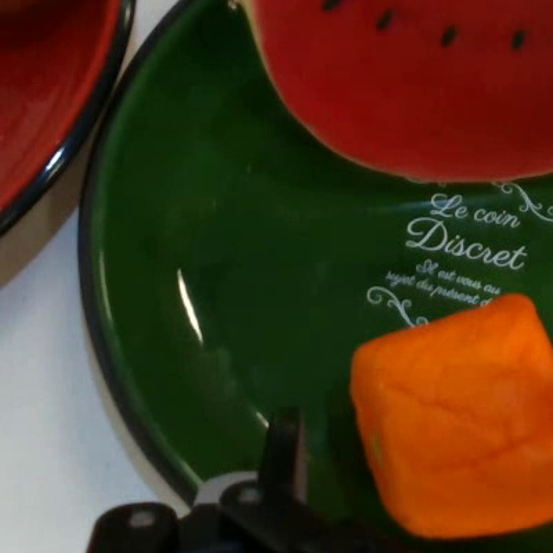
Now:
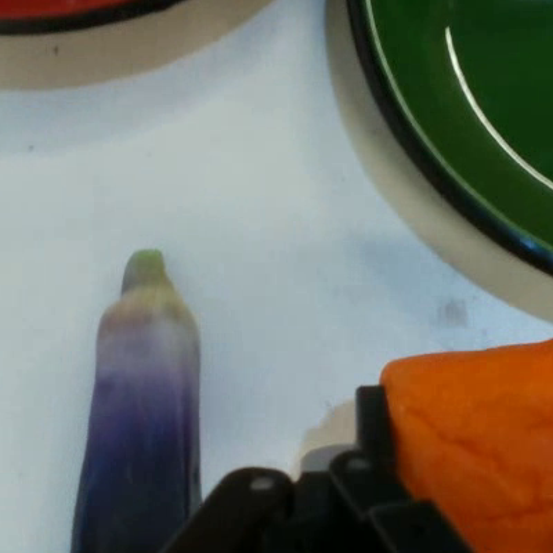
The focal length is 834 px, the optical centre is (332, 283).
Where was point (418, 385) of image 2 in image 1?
moved
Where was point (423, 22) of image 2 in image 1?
[180, 291]
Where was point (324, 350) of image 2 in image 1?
out of view
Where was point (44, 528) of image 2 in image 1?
out of view
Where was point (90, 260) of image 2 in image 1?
out of view
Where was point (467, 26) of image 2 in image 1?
[230, 289]
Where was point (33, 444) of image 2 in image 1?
out of view
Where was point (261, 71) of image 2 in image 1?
[11, 352]
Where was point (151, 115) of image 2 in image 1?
out of view
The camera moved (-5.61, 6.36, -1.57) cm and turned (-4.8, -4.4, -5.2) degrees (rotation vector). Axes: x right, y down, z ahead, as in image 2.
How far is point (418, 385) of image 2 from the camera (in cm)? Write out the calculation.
In image 1: it moved, so can't triangulate
Depth by eye ≈ 16.4 cm
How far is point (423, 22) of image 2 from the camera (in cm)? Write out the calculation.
In image 1: (180, 291)
Lens distortion: small
Corrected for the turn = (180, 291) rotated by (4.8, 4.4, 5.2) degrees = (248, 211)
Disparity in y = 211 - 22 = 189 px
Pixels from centre = 211 - 283 = -72 px
Depth = (focal length * move down - pixels from centre * move ahead) / disparity = (834 * 6.36 - (-72) * (-1.57)) / 189 = (5304.24 - 113.04) / 189 = 5191.2 / 189 = 27.5 cm
